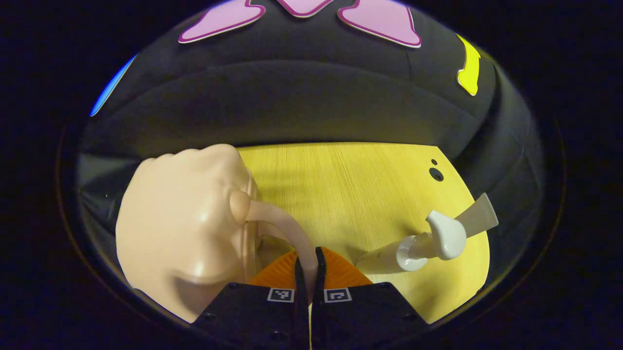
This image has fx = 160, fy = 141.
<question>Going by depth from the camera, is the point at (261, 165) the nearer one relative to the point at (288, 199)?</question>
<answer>No.</answer>
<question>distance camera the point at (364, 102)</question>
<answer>26.3 cm.</answer>
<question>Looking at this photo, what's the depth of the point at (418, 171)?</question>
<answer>37.6 cm.</answer>
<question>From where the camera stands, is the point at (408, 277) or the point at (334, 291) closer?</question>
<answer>The point at (334, 291).</answer>
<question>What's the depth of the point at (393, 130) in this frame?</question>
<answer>36.8 cm.</answer>
